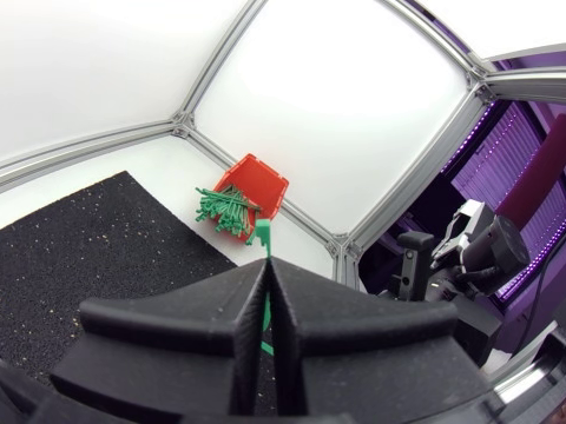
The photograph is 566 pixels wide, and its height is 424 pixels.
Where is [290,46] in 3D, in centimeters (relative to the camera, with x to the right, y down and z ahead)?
(2.9, -49.7, 69.6)

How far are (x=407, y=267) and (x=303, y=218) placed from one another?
0.710 meters

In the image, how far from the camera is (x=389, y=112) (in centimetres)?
72.3

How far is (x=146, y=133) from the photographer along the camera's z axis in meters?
0.658

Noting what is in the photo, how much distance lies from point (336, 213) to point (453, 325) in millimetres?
862

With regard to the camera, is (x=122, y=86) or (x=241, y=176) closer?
(x=122, y=86)

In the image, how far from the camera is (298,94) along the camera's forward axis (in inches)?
29.69

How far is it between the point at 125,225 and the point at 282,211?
0.533m

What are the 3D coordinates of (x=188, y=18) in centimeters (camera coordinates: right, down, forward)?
(-22.8, -47.3, 49.8)

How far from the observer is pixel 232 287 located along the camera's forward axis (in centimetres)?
6.7

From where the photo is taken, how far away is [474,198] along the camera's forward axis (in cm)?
233.7

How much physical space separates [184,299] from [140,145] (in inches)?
28.94

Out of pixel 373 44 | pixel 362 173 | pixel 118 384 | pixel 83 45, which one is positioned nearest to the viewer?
pixel 118 384

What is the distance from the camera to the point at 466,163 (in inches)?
85.04

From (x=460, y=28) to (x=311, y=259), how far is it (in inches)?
31.73

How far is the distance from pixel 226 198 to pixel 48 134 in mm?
424

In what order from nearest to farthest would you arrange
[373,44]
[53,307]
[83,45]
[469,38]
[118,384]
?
[118,384] → [53,307] → [83,45] → [469,38] → [373,44]

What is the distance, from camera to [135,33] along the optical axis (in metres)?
0.398

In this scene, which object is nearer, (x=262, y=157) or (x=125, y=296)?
(x=125, y=296)

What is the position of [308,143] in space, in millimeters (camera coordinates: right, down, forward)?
(80, -214, 812)

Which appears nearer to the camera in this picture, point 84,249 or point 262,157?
point 84,249

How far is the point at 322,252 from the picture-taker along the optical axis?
2.808 ft

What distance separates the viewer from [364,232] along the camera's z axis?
85.9 centimetres
